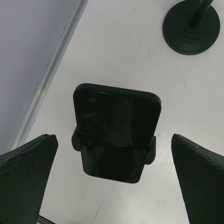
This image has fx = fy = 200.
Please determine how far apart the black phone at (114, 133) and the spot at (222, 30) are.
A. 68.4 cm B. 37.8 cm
B.
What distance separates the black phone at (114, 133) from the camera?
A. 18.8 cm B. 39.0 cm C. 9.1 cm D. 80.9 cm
A.
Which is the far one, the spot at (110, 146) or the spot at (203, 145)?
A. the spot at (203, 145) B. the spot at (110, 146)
A.
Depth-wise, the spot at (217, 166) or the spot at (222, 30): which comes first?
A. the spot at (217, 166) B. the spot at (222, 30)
A.
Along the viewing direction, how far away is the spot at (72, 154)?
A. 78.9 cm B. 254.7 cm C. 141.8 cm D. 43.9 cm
D.
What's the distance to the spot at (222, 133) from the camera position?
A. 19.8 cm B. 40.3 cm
B.
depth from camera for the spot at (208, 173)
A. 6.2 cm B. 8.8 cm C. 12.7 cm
B.
